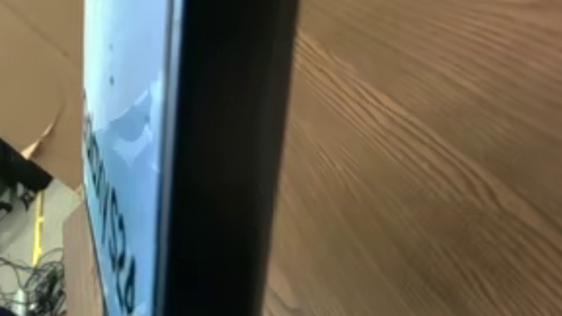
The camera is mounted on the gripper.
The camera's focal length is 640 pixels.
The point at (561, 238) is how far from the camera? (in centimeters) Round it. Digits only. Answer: 40
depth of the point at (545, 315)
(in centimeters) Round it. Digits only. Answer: 38
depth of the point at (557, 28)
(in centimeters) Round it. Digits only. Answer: 50
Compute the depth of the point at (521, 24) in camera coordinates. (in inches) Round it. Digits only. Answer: 21
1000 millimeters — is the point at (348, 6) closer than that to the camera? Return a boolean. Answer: True
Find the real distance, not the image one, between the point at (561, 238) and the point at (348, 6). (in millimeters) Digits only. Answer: 396
